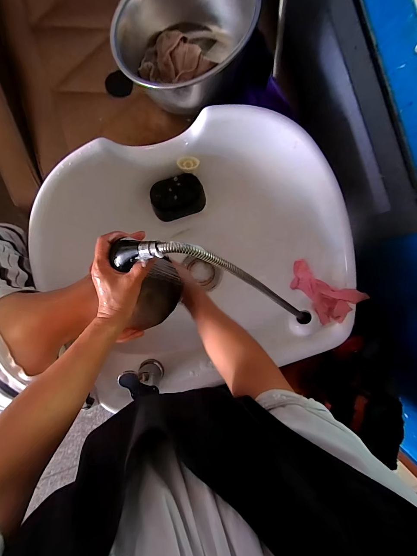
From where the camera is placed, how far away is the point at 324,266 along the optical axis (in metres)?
0.505

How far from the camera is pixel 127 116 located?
0.543 metres

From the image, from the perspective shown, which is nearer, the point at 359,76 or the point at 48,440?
the point at 48,440

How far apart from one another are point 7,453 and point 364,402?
63.2cm

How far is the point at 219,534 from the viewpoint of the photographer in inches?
6.54

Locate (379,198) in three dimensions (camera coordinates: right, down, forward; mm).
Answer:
(330, -153, 466)

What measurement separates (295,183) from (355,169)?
0.129 m

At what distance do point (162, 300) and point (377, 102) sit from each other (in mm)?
496

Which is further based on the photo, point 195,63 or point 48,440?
point 195,63

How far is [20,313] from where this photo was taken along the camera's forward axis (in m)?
0.361

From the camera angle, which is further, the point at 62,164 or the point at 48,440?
the point at 62,164

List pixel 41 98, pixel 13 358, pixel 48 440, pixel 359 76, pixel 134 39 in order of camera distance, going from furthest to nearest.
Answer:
1. pixel 41 98
2. pixel 134 39
3. pixel 359 76
4. pixel 13 358
5. pixel 48 440

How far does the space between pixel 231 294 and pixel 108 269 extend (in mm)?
374

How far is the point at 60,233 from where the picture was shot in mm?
484

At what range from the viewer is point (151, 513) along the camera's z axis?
0.608 feet

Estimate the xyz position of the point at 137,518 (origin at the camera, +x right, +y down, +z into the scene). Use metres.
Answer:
(-0.056, 0.190, 0.191)

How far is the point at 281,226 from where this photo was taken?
55.0cm

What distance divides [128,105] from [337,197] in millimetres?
491

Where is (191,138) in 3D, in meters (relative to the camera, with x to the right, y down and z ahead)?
(-0.036, -0.286, 0.495)

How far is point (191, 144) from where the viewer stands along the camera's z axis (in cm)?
50.5

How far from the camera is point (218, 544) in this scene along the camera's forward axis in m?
0.162

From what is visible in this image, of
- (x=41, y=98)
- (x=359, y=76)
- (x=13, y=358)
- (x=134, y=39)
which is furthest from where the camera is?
(x=41, y=98)

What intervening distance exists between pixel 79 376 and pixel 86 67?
671mm
